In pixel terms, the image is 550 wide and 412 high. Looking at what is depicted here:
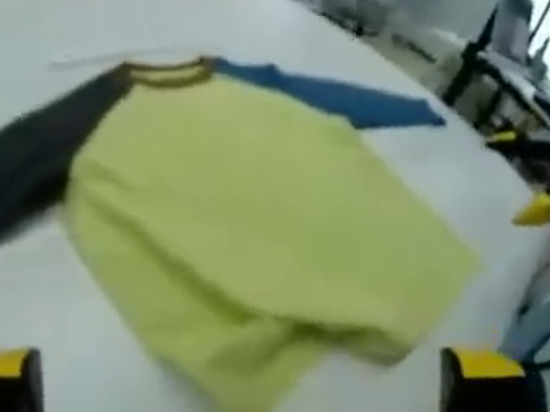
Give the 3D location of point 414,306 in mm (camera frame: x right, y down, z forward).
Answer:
(125, 88, 275)

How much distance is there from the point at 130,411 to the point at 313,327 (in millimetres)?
133

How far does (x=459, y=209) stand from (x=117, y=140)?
1.379 ft

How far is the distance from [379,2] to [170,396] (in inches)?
148.87

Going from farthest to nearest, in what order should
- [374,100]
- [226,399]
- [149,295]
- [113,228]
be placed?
[374,100] → [113,228] → [149,295] → [226,399]

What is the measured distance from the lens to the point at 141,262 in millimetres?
224

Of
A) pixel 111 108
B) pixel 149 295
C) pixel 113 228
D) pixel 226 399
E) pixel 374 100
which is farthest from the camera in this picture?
pixel 374 100

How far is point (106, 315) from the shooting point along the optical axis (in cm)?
19.3

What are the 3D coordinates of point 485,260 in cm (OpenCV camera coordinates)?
(26.0, 6.5, 35.8)

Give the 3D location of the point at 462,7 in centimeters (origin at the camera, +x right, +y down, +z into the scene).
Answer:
(259.5, -262.5, 348.8)

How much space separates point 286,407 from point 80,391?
0.13 m

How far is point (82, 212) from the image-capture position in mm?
231

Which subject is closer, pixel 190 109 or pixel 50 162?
pixel 50 162

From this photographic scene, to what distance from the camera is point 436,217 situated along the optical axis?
0.37 meters

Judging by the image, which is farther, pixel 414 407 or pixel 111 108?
pixel 111 108

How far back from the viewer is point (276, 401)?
190 mm

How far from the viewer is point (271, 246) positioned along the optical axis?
0.888 ft

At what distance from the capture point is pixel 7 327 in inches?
6.23

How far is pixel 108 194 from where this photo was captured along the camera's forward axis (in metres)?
0.25

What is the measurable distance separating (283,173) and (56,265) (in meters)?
0.22

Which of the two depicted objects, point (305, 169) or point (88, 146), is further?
point (305, 169)

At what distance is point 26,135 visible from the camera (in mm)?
266

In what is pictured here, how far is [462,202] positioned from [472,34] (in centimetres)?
455.0
